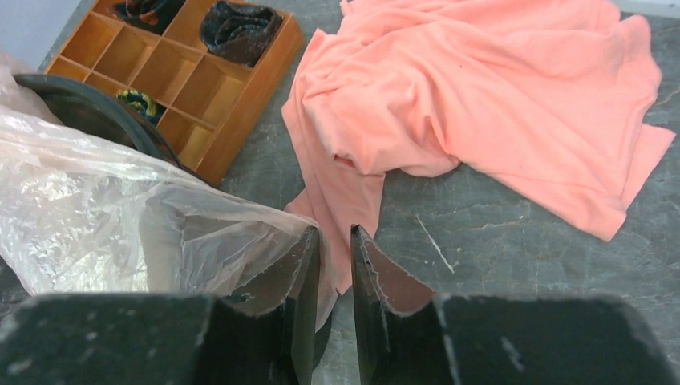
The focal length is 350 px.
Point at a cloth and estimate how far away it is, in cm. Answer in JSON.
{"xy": [506, 86], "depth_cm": 36.2}
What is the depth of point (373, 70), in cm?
39.1
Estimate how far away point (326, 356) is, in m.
0.351
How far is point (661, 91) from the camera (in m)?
0.343
